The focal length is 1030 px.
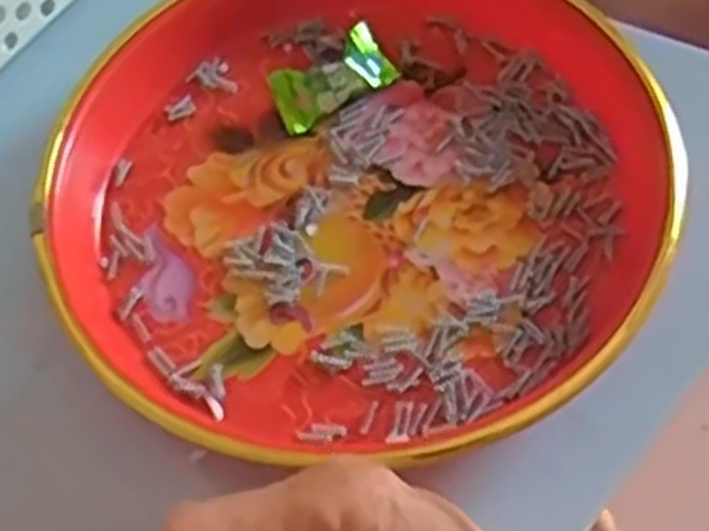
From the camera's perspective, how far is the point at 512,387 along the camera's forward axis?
1.099 feet

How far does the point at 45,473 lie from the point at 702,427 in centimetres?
88.3

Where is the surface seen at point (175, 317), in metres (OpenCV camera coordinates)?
(-0.063, 0.018, 0.363)

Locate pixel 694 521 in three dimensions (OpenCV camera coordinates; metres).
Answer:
(0.344, 0.259, 1.036)

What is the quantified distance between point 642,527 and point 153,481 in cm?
78.4

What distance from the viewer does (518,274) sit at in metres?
0.358

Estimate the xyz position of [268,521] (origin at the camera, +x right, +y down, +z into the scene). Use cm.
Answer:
(-2.1, 6.4, 25.4)

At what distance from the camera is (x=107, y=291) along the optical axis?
1.206 feet

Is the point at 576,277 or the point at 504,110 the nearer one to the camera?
the point at 576,277

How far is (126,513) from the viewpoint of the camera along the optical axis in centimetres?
35.2

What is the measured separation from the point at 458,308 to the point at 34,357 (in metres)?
0.152

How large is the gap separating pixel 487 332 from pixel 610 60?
116 millimetres

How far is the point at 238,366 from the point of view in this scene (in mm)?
353

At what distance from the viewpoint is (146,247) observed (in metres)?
0.378

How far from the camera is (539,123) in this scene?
0.392 m

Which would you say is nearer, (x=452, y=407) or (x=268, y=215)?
(x=452, y=407)

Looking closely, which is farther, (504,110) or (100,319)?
(504,110)

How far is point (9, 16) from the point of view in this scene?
0.420 metres

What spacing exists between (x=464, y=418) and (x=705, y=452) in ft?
2.730

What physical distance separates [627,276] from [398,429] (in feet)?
0.307

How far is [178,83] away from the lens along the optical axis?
415 millimetres
